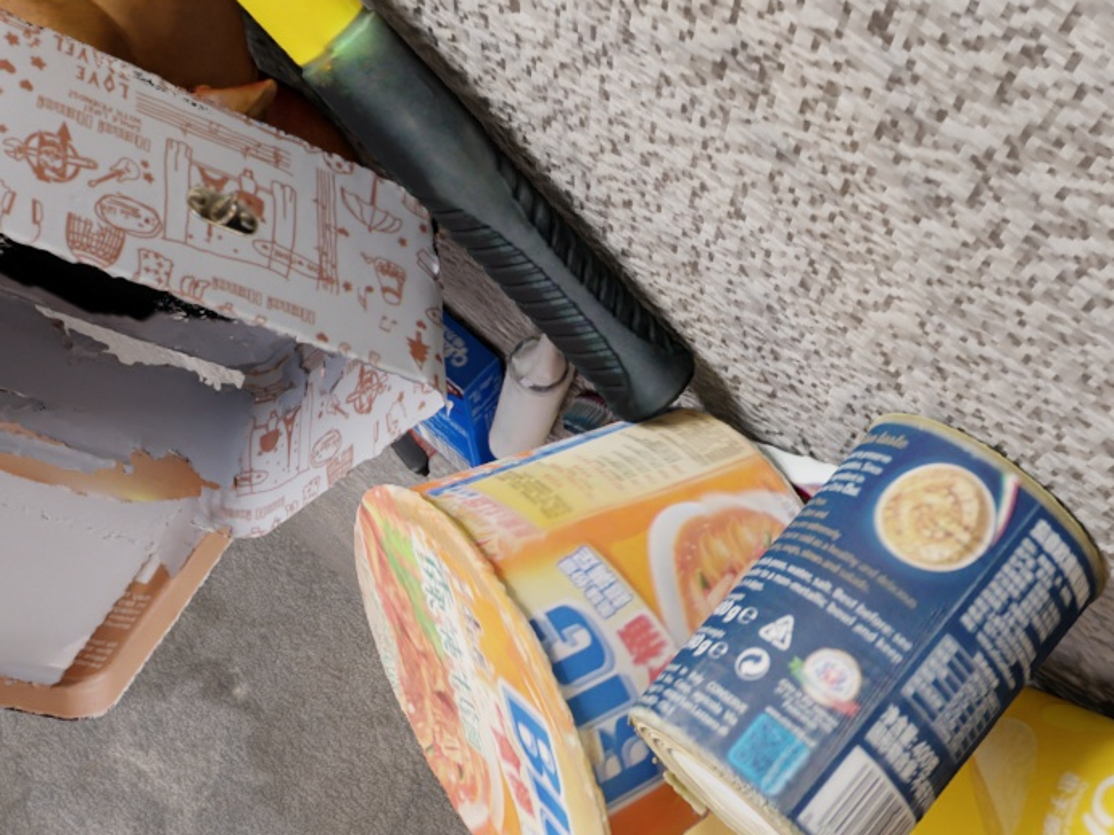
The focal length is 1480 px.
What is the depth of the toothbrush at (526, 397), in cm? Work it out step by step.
Edges: (546, 336), (516, 455)
Actual span across the line of sight ≈ 5.0 cm
Span in pixels = √((546 − 516)² + (455 − 336)²) = 123 px
Depth = focal length × actual span ÷ span in pixels = 1480 × 5.0 ÷ 123 = 60.2 cm
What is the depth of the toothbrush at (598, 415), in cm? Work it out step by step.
Edges: (568, 403), (833, 468)
Actual span across the line of sight ≈ 9.7 cm
Span in pixels = √((833 − 568)² + (468 − 403)²) = 273 px
Depth = focal length × actual span ÷ span in pixels = 1480 × 9.7 ÷ 273 = 52.6 cm
